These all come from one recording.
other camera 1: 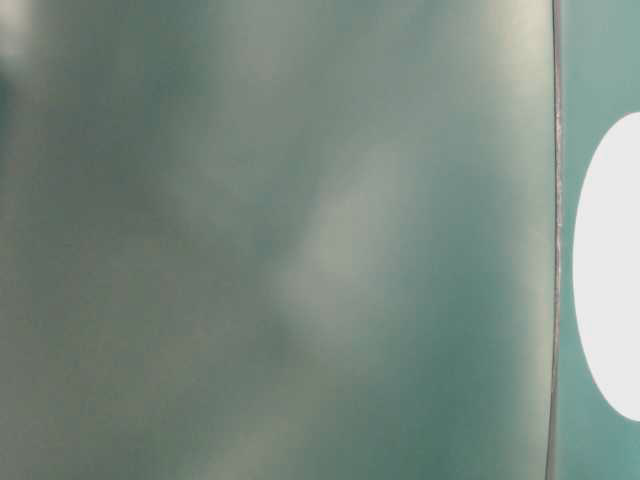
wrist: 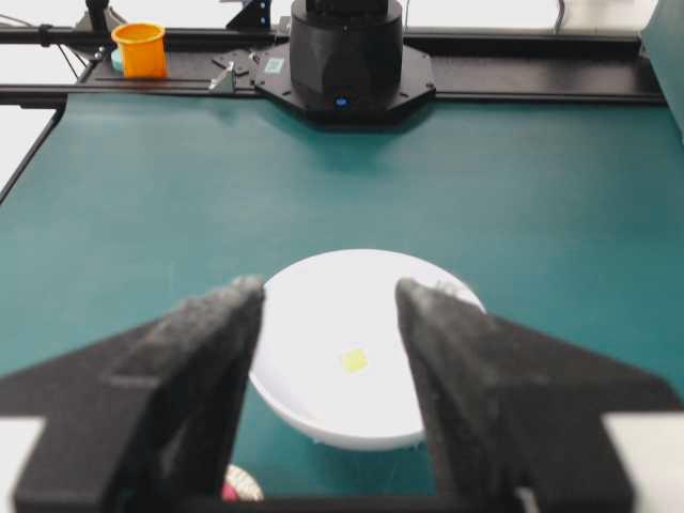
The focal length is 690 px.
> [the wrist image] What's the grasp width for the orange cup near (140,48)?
My estimate is 6.0 cm.
